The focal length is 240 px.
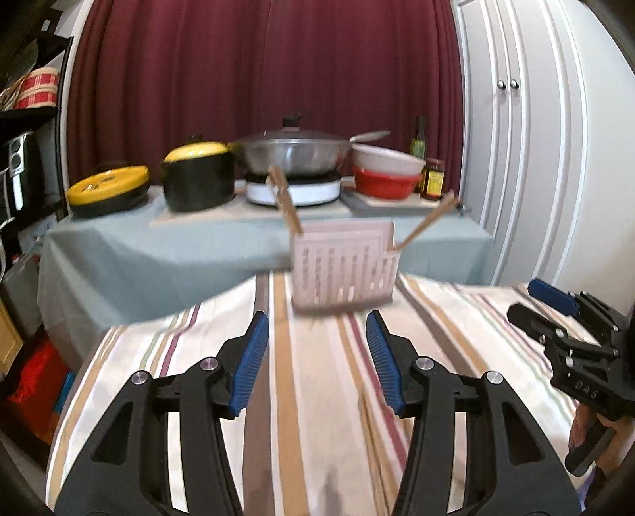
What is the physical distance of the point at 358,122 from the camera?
0.914 metres

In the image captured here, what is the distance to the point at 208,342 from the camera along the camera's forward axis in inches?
13.46

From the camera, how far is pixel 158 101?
688mm

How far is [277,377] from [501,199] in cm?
97.0

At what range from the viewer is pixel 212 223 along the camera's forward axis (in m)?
0.531

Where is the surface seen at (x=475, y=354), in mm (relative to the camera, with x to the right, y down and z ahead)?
(257, 160, 314)

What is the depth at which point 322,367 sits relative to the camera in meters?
0.314

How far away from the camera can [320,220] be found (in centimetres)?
57.4

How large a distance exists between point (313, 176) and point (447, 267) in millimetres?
421

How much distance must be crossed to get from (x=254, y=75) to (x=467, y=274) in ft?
3.409

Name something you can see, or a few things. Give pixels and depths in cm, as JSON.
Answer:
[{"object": "wok", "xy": [293, 153], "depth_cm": 48.5}, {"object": "striped cloth", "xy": [317, 436], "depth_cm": 21.8}, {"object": "caddy", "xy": [343, 268], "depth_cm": 38.4}]

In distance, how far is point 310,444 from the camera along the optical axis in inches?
8.21

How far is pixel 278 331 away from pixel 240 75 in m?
0.969

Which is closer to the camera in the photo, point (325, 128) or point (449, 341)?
point (449, 341)

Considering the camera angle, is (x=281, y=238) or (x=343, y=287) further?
(x=281, y=238)

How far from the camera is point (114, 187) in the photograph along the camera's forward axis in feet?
1.541

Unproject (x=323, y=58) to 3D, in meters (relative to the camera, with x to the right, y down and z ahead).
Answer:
(0.025, -0.796, 0.746)

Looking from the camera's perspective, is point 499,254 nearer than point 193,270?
No
